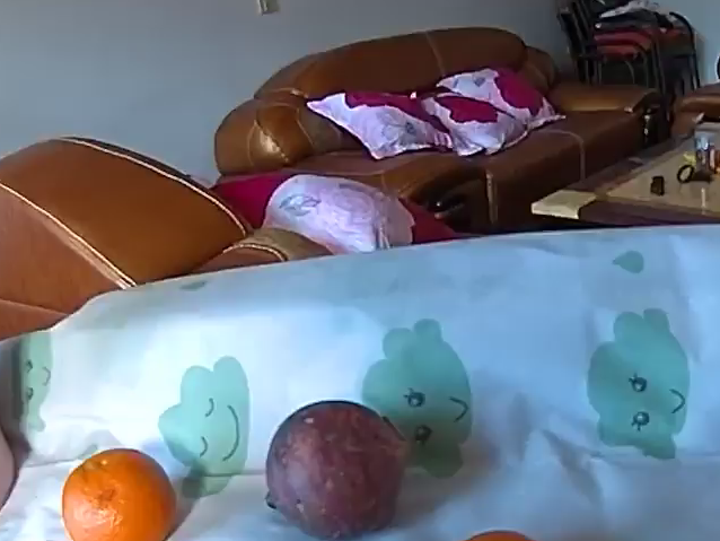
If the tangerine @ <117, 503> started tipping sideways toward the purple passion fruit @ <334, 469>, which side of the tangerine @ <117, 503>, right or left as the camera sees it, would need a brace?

Right.

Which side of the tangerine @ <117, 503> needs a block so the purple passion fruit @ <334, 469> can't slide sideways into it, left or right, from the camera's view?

Right.

